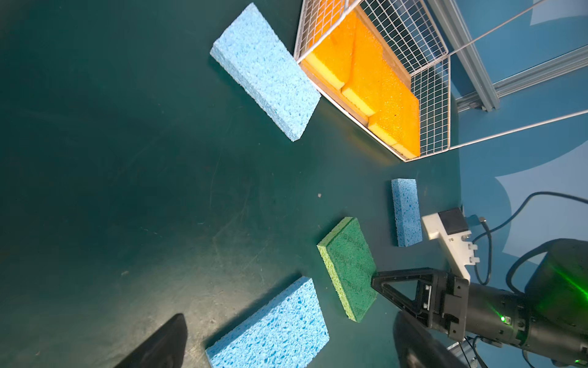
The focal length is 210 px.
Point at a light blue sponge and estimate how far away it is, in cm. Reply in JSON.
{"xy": [407, 213], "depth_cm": 38.5}
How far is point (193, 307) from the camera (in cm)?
17.3
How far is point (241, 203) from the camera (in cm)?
20.5
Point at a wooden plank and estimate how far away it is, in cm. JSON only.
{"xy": [313, 74], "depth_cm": 26.6}
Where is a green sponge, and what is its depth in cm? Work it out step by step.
Location: (344, 248)
Edges: (334, 227), (369, 307)
Size in the image = √((369 - 334)² + (307 - 227)²) = 87 px
Actual size ≈ 11.7 cm
Distance from the camera = focal length · actual size / size in the image = 210 · 11.7 / 87 = 28.2 cm
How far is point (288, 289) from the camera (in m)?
0.224
